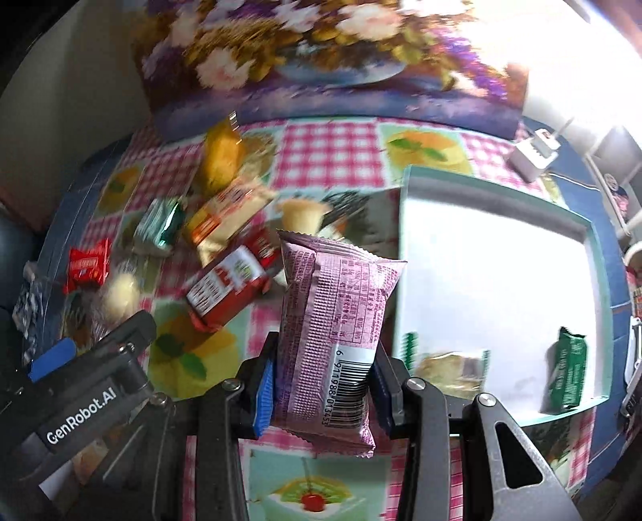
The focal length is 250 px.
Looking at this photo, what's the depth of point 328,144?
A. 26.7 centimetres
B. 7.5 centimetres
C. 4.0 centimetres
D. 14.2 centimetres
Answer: A. 26.7 centimetres
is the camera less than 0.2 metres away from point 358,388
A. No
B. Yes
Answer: B. Yes
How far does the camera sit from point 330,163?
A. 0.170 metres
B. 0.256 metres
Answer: B. 0.256 metres
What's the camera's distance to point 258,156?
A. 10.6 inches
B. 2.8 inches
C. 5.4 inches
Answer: A. 10.6 inches
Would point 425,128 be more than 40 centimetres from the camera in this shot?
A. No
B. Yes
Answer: A. No
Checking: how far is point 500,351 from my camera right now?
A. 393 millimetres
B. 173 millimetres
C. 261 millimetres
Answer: B. 173 millimetres
